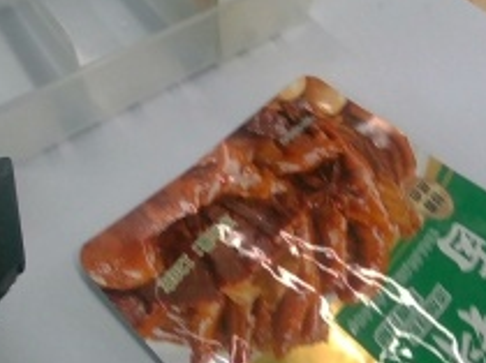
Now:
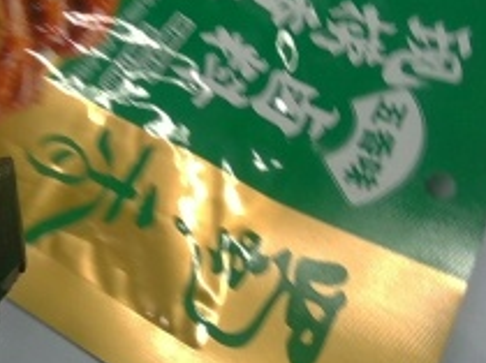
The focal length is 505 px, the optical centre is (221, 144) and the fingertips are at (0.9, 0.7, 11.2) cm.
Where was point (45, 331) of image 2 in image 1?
out of view
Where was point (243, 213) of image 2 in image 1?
out of view
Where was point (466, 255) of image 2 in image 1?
out of view
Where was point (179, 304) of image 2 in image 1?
out of view
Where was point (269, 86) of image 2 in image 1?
out of view
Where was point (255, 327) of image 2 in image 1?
out of view
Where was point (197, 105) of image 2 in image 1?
out of view
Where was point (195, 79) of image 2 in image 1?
[454, 354]
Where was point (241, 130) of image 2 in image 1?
out of view
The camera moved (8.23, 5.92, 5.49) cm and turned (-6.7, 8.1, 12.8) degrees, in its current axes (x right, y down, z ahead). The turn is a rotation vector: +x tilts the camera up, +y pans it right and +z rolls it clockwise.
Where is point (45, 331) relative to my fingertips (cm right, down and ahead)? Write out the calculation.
In image 1: out of view, so can't triangulate
Depth by eye: about 13.1 cm
Right of the camera = (x - centre x) * depth / focal length = (45 - 221) * 13.1 / 505 = -4.6 cm
Down from the camera = (y - centre y) * depth / focal length = (331 - 144) * 13.1 / 505 = 4.9 cm
From the fingertips = (right, down, depth) - fingertips = (-4.6, 4.9, 13.1) - (0.9, 0.7, 11.2) = (-5.5, 4.2, 1.9) cm
Between the fingers? no
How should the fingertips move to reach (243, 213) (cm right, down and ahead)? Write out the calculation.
In image 1: out of view, so can't triangulate
Depth by eye: about 13.8 cm
Right of the camera = (x - centre x) * depth / focal length = (243 - 221) * 13.8 / 505 = 0.6 cm
Down from the camera = (y - centre y) * depth / focal length = (213 - 144) * 13.8 / 505 = 1.9 cm
From the fingertips = (right, down, depth) - fingertips = (0.6, 1.9, 13.8) - (0.9, 0.7, 11.2) = (-0.3, 1.2, 2.6) cm
Between the fingers? no
